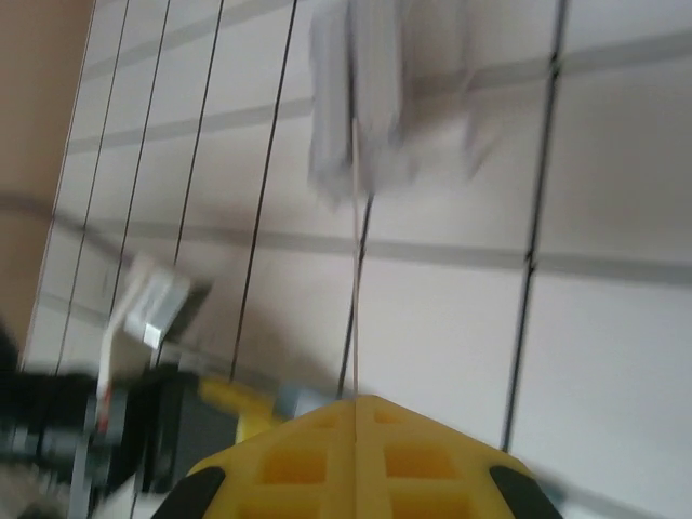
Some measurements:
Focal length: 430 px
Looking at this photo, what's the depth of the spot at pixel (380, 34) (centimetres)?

19.3cm.

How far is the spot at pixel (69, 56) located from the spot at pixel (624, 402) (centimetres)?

76.5cm.

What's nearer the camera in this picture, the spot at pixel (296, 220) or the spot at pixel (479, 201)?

The spot at pixel (479, 201).

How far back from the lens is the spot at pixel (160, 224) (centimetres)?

40.6cm.

